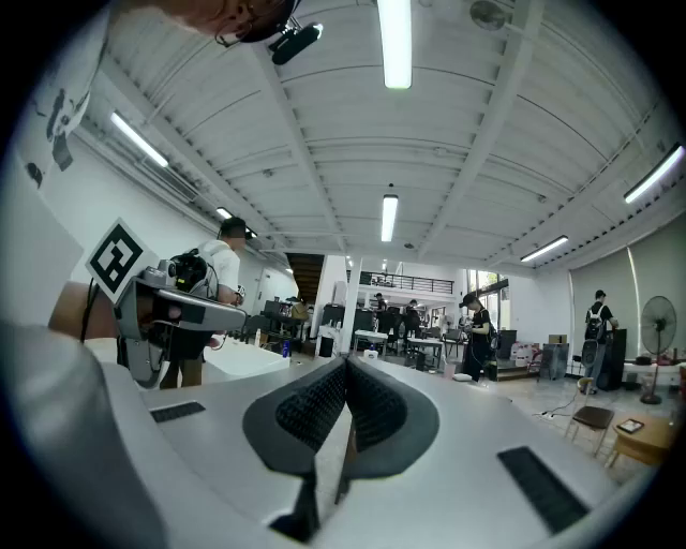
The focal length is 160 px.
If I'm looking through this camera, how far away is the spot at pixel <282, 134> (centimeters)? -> 155.2
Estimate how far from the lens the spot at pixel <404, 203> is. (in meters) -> 2.509
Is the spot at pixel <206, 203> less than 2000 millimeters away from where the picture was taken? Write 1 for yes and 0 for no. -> 0
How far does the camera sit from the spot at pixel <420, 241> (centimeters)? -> 353.8
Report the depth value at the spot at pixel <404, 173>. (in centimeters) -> 191.6
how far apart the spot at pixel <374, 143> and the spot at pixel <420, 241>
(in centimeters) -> 253.1
